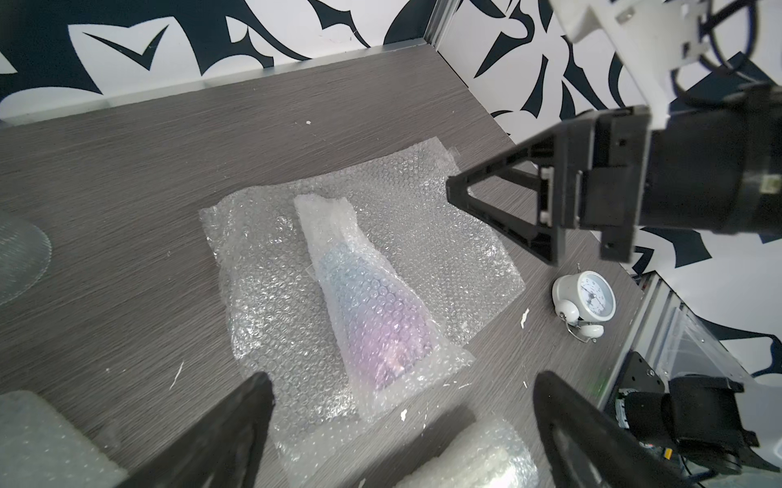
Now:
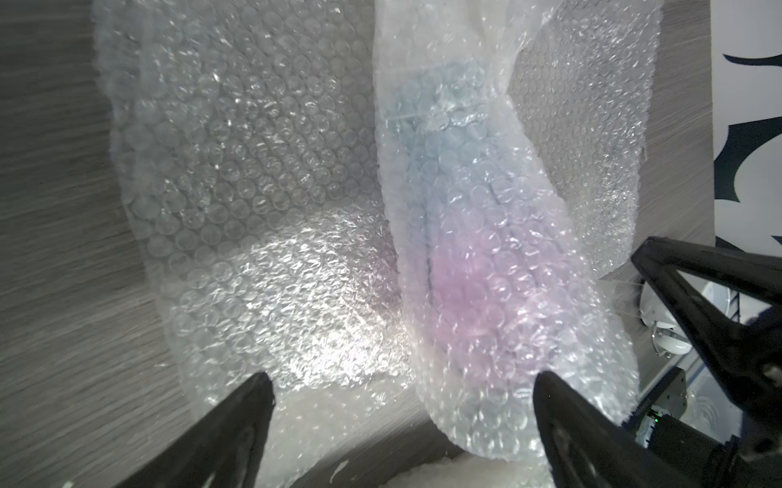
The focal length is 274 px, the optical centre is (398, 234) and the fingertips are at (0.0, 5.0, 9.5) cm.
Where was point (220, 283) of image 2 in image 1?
[271, 371]
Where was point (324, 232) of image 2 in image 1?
[316, 332]
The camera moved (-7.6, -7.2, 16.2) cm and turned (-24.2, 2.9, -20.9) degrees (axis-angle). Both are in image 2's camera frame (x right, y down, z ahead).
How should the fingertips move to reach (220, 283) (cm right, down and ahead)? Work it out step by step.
Match in image 1: (271, 371)
Lens distortion: small, but non-square pixels can throw off triangulation
Depth ≈ 14.4 cm
Right of the camera ≈ -9.4 cm
Down from the camera ≈ 2.4 cm
Offset = (right, down, depth) − fingertips = (-9.4, 2.4, 14.4) − (0.0, 5.0, 9.5) = (-9.4, -2.6, 4.9) cm
Would the fingertips close on that exact spot? no
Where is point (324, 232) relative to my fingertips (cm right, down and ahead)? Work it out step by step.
Match in image 1: (316, 332)
Lens distortion: small, but non-square pixels can throw off triangulation
Depth ≈ 16.4 cm
Right of the camera = (x − centre x) × depth / focal length = (324 − 398) × 16.4 / 274 = -4.4 cm
Down from the camera = (y − centre y) × depth / focal length = (232 − 234) × 16.4 / 274 = -0.1 cm
Offset = (right, down, depth) − fingertips = (-4.4, -0.1, 16.4) − (0.0, 5.0, 9.5) = (-4.4, -5.1, 6.9) cm
Would the fingertips close on that exact spot? no
